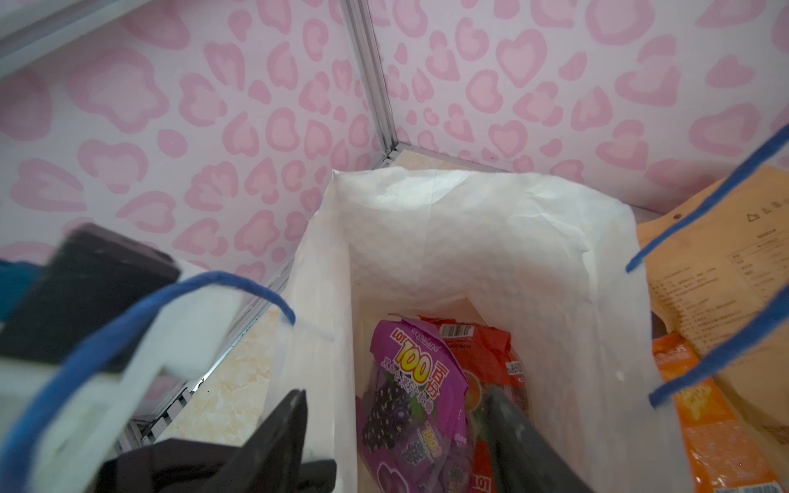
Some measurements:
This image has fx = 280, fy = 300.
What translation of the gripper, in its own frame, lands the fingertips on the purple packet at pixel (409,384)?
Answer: right by 2.0 centimetres, down by 14.6 centimetres, forward by 12.4 centimetres
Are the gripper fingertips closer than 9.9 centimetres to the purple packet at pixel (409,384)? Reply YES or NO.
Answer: NO
